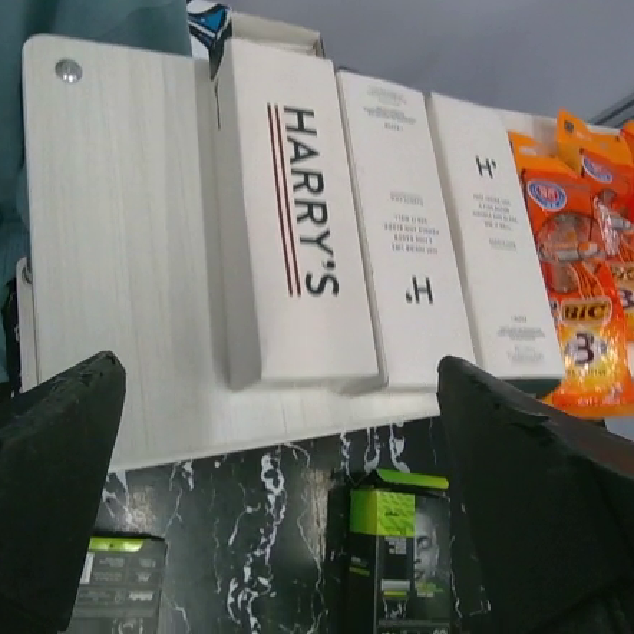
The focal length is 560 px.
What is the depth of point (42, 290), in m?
0.22
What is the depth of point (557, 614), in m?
0.09
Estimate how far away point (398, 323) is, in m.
0.25
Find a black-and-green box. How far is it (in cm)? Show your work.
Pixel: (399, 573)
Edge pixels: (349, 552), (448, 552)
Size in the image = 448 - 349 = 99 px
Physical size ~ 10.8 cm
Depth = focal length * physical size / size in the image = 560 * 10.8 / 99 = 61.1 cm
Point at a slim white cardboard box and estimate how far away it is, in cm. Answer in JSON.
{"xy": [517, 350], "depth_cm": 27.8}
